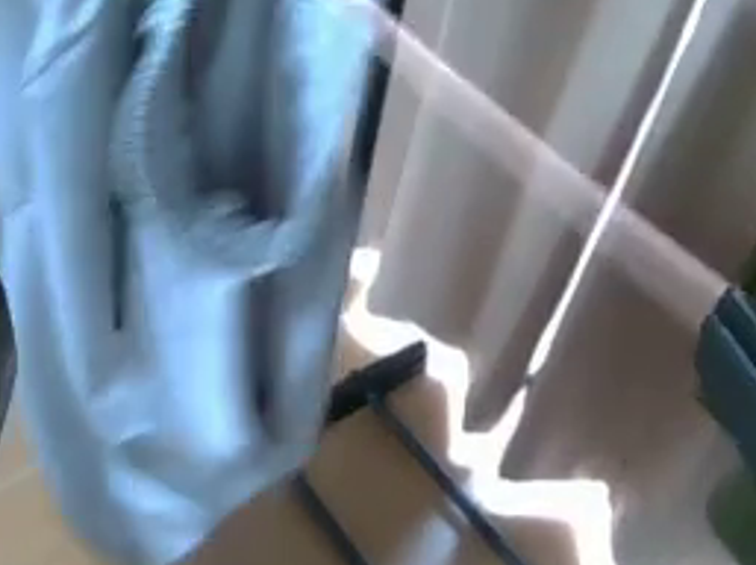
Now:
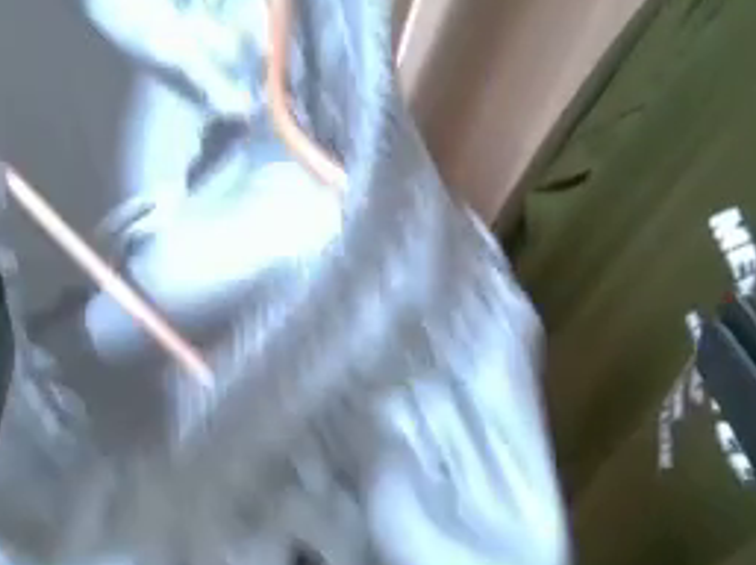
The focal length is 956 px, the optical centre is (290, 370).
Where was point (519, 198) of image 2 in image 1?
out of view
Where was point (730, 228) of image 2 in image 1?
out of view
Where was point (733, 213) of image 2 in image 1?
out of view
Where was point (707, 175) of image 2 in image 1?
out of view
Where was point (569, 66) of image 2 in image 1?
out of view
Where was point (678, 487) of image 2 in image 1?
out of view
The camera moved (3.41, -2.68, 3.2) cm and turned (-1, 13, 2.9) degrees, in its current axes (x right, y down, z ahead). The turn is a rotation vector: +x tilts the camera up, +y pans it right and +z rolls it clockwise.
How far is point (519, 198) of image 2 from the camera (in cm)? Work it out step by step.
Same point in image 1: out of view, so can't triangulate
Depth ≈ 71.6 cm
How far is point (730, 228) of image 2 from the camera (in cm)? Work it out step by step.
Same point in image 1: out of view, so can't triangulate
Depth ≈ 47.6 cm
